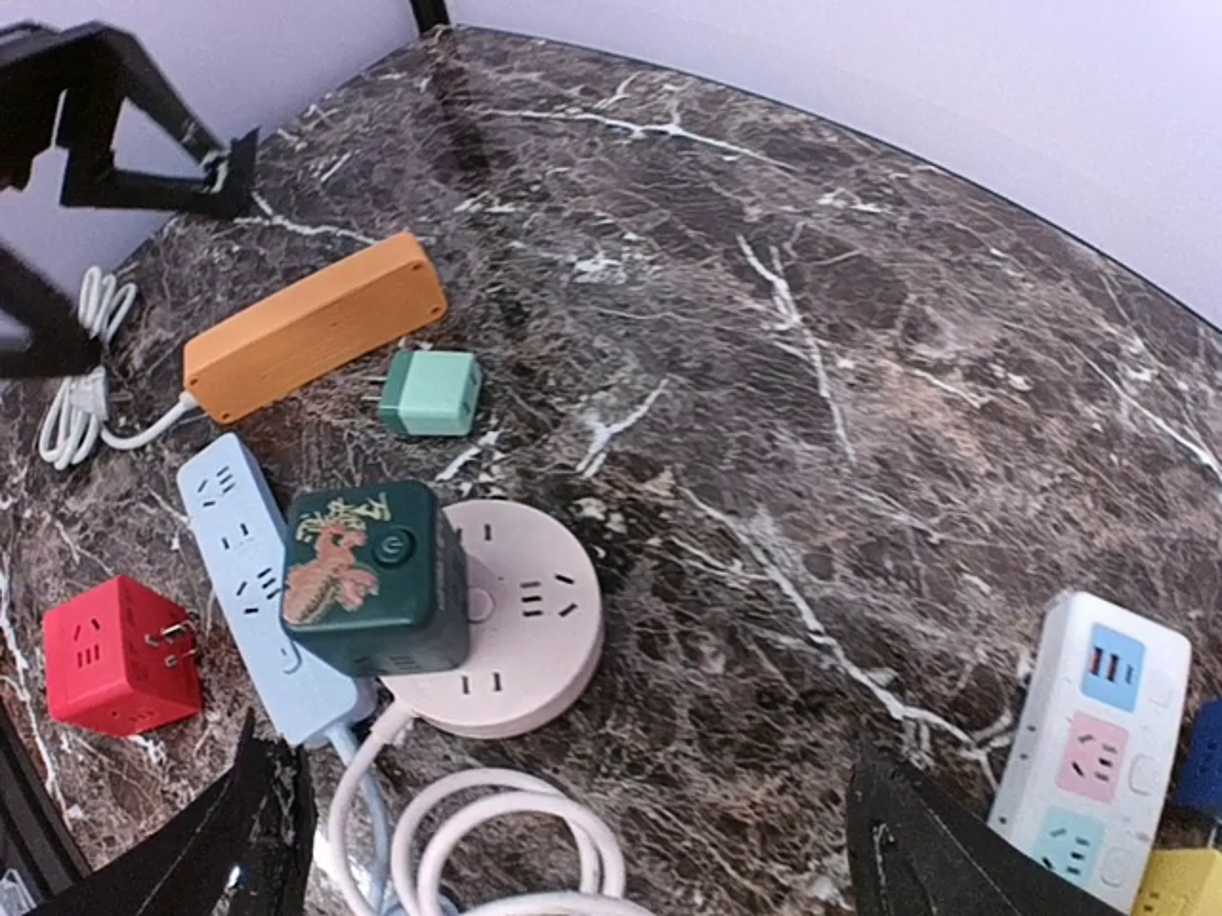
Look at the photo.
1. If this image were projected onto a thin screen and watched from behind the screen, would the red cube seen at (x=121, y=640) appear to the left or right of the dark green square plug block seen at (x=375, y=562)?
right
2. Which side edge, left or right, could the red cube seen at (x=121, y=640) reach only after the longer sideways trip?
right
